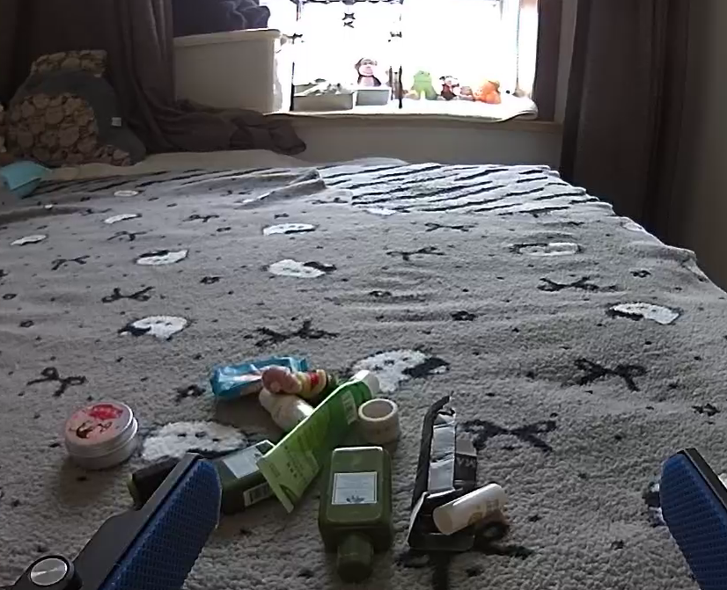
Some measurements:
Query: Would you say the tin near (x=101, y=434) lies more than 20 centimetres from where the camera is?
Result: Yep
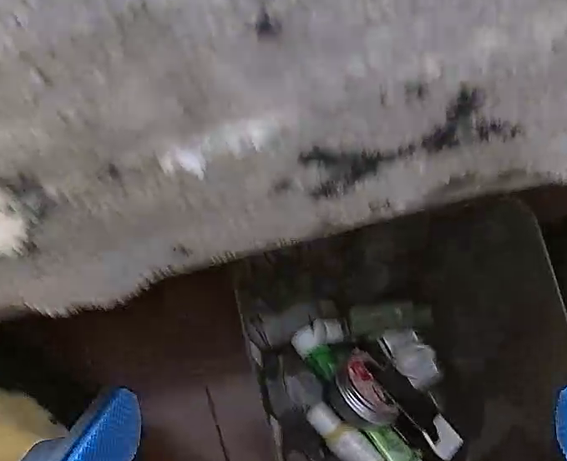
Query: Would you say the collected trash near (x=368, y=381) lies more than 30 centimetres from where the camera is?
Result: Yep
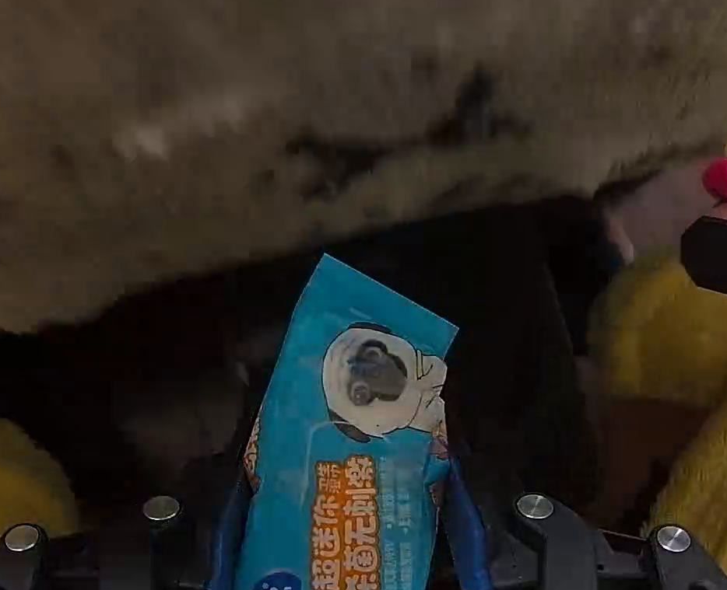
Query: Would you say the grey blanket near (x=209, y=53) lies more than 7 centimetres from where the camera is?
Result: Yep
